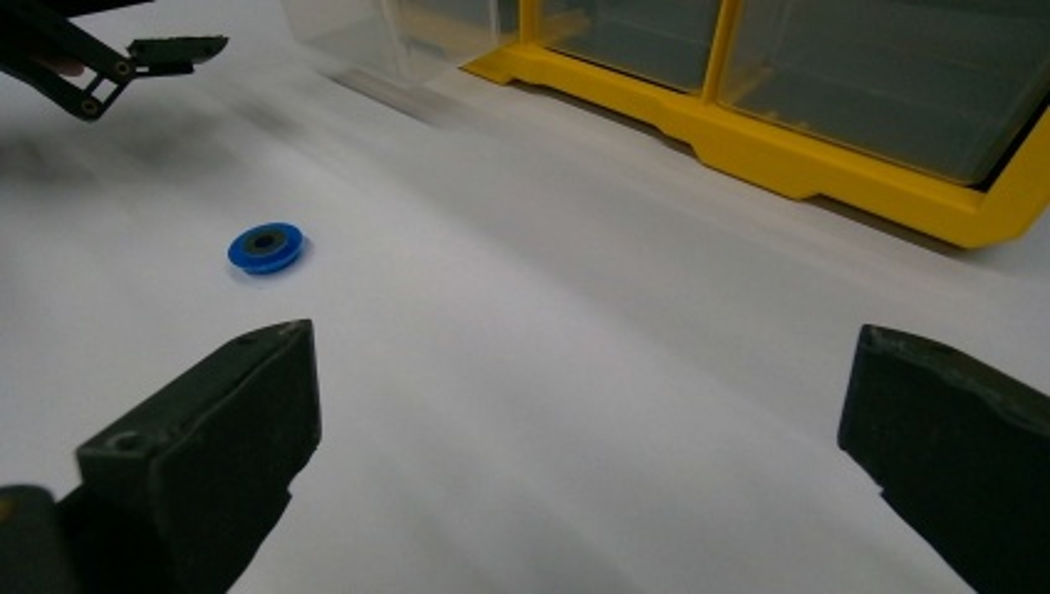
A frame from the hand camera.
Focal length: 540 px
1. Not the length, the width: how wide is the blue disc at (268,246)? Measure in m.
about 0.027 m
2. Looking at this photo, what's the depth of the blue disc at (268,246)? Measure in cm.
about 21.9 cm
